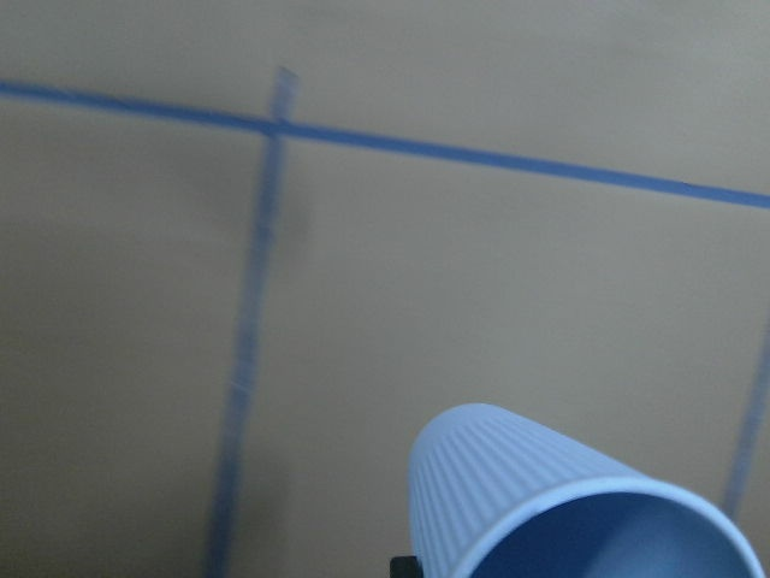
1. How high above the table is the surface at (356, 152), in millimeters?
about 0 mm
